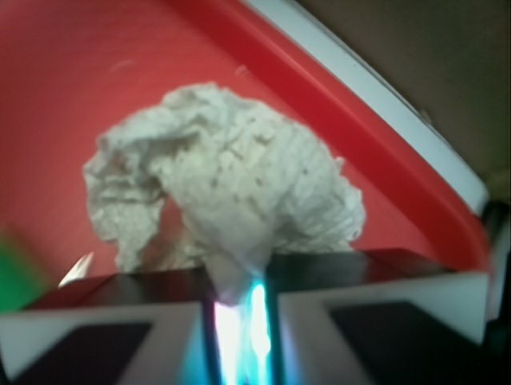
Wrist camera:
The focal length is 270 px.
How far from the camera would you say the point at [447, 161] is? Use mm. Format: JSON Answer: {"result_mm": 135}
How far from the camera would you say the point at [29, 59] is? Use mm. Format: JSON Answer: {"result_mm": 110}
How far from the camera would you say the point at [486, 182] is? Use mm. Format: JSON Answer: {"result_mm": 136}
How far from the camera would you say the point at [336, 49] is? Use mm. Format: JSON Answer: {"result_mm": 132}
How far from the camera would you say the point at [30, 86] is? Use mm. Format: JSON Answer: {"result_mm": 109}
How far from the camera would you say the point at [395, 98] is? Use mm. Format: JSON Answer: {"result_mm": 134}
